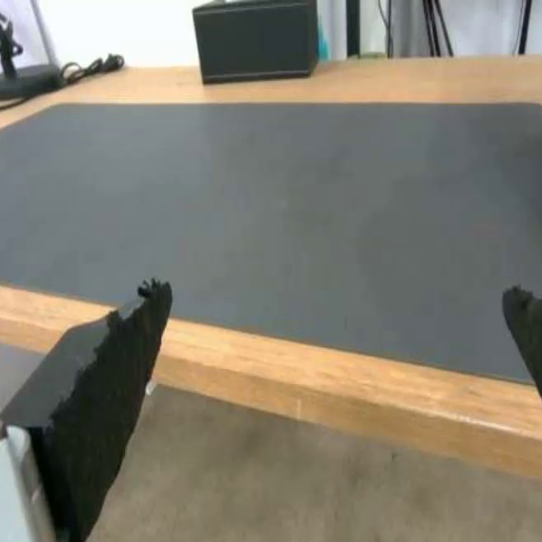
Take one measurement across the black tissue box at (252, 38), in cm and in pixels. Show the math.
Actual size ≈ 21.1 cm
Edges: (197, 43), (317, 34)
Size in the image = √((317 − 197)² + (43 − 34)²) = 120 px
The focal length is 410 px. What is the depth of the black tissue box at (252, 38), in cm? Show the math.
Depth = focal length × actual size ÷ size in the image = 410 × 21.1 ÷ 120 = 72.1 cm
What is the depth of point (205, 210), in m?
0.412
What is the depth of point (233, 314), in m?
0.300
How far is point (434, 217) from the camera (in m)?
0.367
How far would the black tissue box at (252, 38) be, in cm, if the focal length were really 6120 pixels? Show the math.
Depth = focal length × actual size ÷ size in the image = 6120 × 21.1 ÷ 120 = 1076.1 cm
